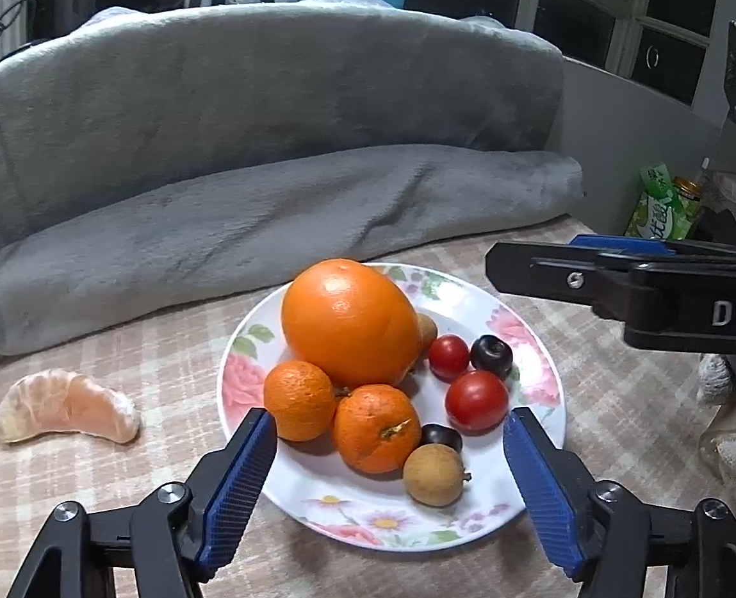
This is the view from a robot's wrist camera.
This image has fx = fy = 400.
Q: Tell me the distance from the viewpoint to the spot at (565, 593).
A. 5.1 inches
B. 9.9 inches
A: A
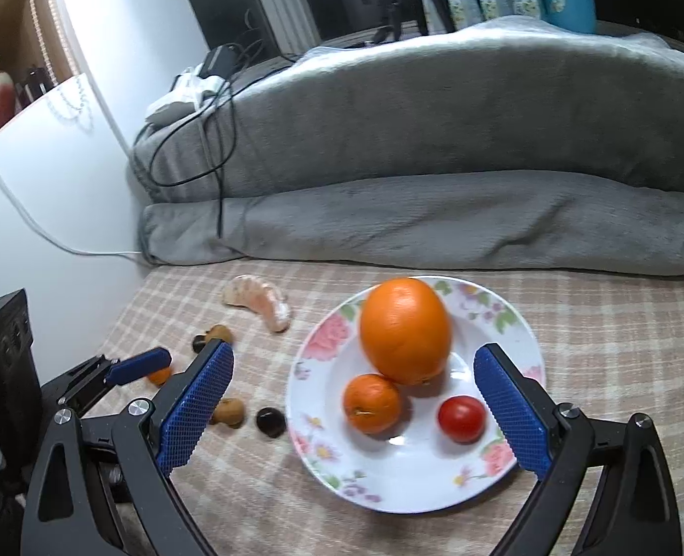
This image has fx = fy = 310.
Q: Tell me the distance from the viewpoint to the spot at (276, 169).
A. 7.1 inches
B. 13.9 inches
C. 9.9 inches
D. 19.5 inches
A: B
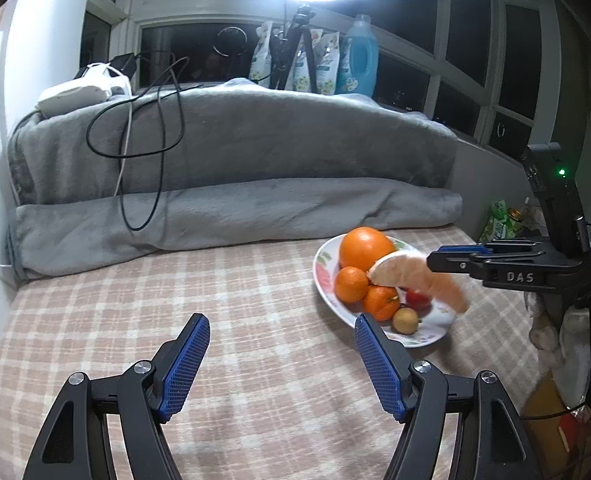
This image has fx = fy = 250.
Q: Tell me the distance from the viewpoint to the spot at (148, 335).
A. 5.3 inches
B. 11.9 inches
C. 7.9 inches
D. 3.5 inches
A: C
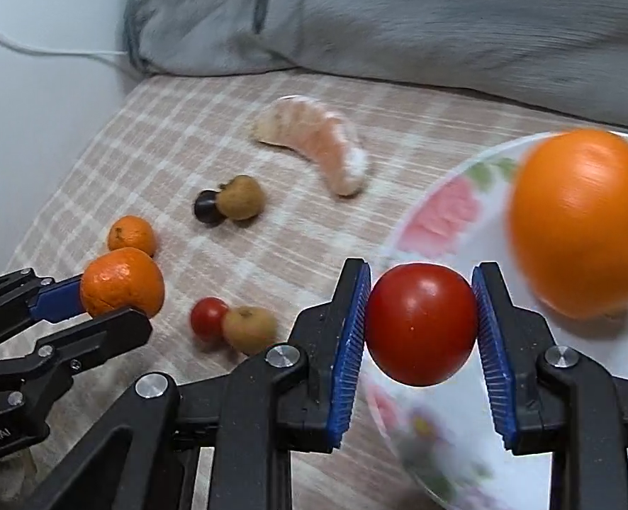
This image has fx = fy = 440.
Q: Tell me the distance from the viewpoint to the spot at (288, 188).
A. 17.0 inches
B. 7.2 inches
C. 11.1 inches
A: C
